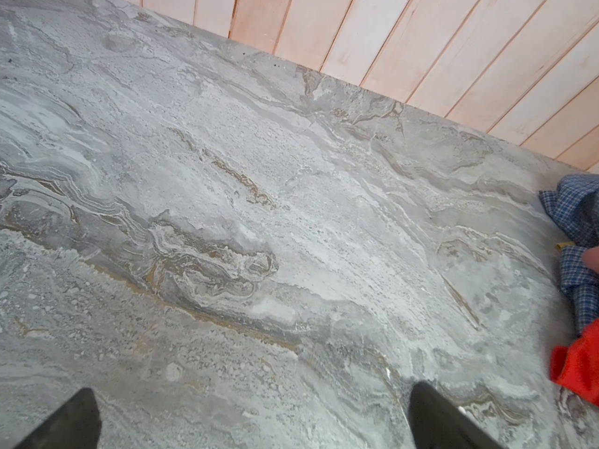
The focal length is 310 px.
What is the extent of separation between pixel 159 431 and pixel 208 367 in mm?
42

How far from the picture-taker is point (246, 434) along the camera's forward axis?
0.188m

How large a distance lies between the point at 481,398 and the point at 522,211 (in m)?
0.260

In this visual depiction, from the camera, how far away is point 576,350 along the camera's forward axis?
1.011ft

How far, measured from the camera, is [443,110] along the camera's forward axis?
514mm

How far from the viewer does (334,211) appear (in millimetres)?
311

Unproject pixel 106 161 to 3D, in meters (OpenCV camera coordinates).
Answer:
(-0.160, -0.048, 0.238)

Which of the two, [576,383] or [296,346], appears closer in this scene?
[296,346]

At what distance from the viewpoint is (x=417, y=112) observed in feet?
1.553

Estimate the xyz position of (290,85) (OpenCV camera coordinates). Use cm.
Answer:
(-1.4, -16.1, 39.1)

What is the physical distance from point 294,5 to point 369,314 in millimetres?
358

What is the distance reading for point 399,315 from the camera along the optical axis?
0.280 metres

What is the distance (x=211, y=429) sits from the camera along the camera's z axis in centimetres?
18.1

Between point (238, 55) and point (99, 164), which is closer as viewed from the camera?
point (99, 164)

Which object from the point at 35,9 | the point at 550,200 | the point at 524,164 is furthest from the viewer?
the point at 524,164

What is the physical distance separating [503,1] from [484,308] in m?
0.339

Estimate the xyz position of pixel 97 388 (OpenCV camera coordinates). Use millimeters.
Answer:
(-117, 89, 166)

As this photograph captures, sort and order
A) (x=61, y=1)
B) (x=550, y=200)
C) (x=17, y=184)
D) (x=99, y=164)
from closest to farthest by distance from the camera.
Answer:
(x=17, y=184), (x=99, y=164), (x=61, y=1), (x=550, y=200)

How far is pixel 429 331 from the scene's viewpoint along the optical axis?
28.3cm

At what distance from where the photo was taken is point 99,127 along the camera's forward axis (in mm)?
252

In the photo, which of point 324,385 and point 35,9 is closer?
point 324,385

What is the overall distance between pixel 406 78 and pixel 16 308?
1.660 ft

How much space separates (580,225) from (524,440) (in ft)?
0.931
